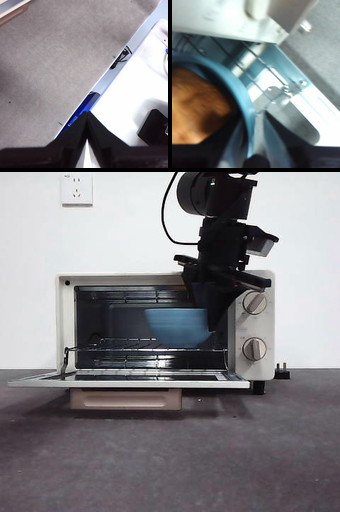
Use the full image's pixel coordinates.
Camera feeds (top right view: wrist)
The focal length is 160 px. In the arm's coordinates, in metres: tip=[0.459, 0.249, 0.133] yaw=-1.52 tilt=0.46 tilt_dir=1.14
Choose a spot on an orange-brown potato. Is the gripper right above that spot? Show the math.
Orange-brown potato: at (189, 109)
Going straight down, the gripper lands at: (254, 113)
Offset right in the picture ≈ -0.041 m
Offset up in the picture ≈ 0.008 m
Picture right, in the arm's axes = (cos(yaw), sin(yaw)) = (cos(-1.52), sin(-1.52)) = (0.051, -0.999)
Picture up, in the arm's axes = (-sin(yaw), cos(yaw)) = (0.999, 0.051)
Move = offset right * picture right + offset up * picture up = -0.041 * (0.051, -0.999) + 0.008 * (0.999, 0.051) = (0.006, 0.041) m
Goal = tip + move = (0.459, 0.249) + (0.006, 0.041) = (0.465, 0.290) m
Distance to move = sqrt(0.006^2 + 0.041^2) = 0.041 m
Lined up (within 0.02 m)? 0.041 >= 0.02, so no
